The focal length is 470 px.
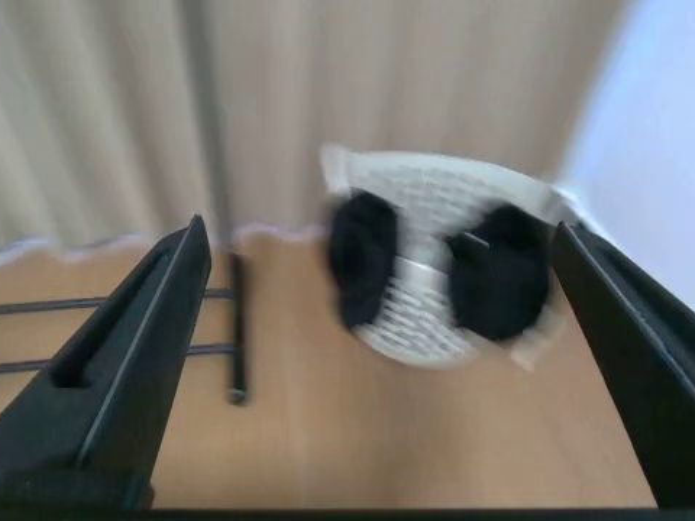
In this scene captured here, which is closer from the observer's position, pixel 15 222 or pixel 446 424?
pixel 446 424

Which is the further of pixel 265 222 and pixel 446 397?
pixel 265 222

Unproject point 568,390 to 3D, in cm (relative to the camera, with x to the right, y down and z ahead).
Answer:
(46.7, 27.3, 98.7)

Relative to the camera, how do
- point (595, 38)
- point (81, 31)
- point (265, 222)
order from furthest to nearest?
point (265, 222) > point (595, 38) > point (81, 31)

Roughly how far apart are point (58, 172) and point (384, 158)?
2.312ft

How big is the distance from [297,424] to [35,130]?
784 mm

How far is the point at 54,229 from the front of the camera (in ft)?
3.660

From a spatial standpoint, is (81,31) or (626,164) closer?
(81,31)

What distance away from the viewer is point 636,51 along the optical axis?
1063 mm

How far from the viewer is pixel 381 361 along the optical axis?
1009 millimetres

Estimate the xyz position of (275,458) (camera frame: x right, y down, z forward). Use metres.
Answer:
(-0.125, 0.353, 0.840)

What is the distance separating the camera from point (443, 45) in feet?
3.231

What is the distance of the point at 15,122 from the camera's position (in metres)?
0.923

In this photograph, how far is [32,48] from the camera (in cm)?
85.7

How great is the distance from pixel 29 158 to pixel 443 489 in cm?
104.7

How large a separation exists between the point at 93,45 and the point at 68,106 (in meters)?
0.168

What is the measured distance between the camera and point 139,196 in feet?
3.526

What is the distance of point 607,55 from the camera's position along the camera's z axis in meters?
1.040

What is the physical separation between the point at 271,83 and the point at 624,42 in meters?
0.769

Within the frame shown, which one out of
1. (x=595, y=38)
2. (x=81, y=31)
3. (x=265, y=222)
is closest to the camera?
(x=81, y=31)

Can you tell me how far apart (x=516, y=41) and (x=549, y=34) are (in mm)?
79

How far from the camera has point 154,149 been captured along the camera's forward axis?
105.3cm

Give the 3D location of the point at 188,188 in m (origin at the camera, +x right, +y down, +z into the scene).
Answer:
(-0.384, -0.175, 1.158)
